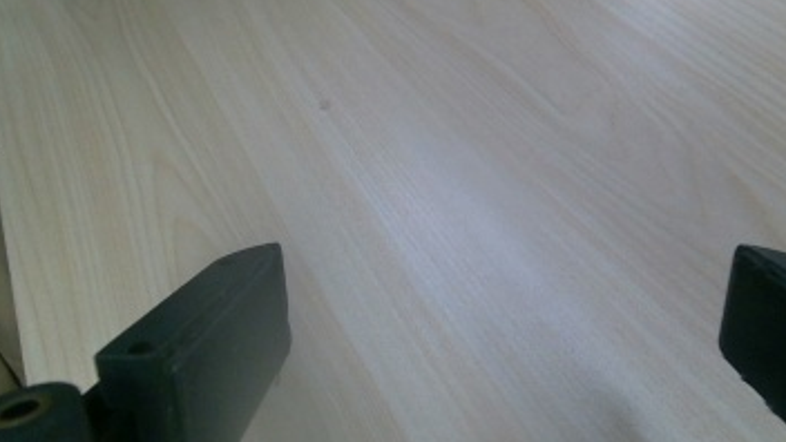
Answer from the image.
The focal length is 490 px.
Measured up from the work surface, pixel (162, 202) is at 0 mm.
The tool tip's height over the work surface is 58 mm.
